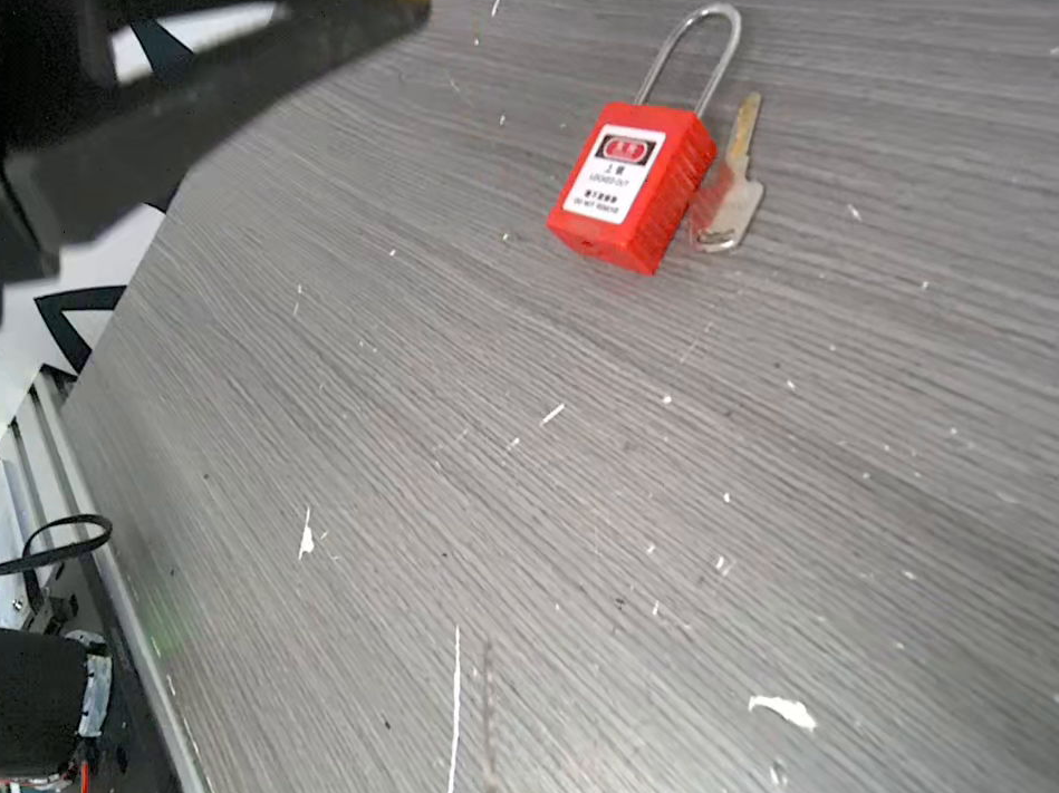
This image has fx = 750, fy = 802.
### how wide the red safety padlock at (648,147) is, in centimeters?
roughly 4.0 centimeters

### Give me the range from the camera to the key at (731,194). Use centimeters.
roughly 23.6 centimeters

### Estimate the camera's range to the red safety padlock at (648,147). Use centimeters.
roughly 23.9 centimeters

